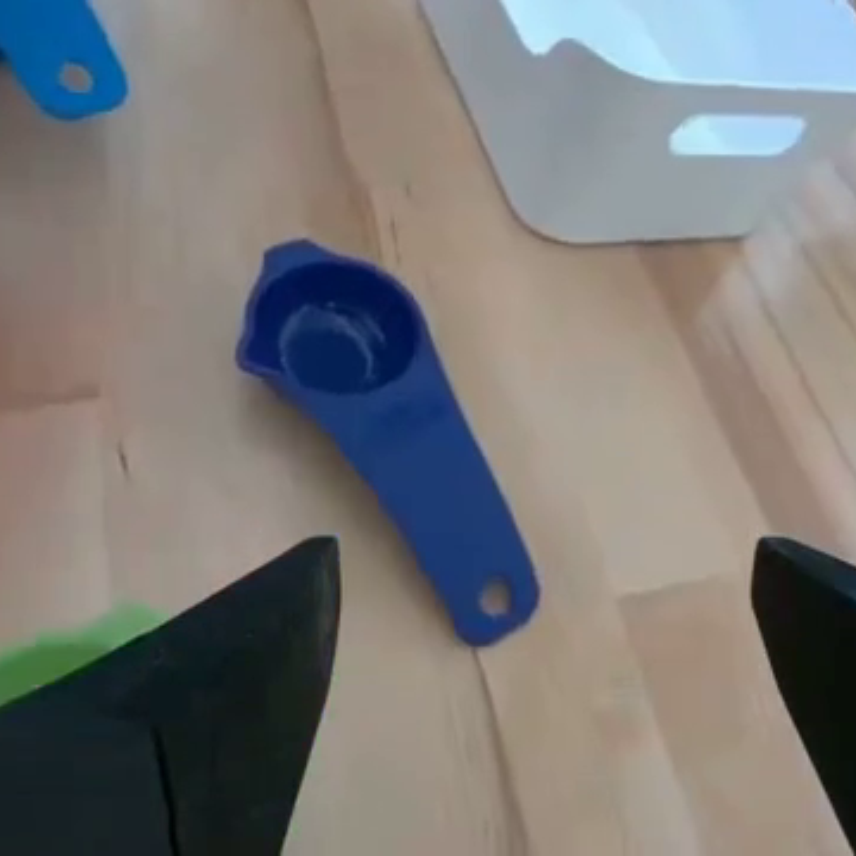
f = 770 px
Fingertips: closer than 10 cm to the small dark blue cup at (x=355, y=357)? No
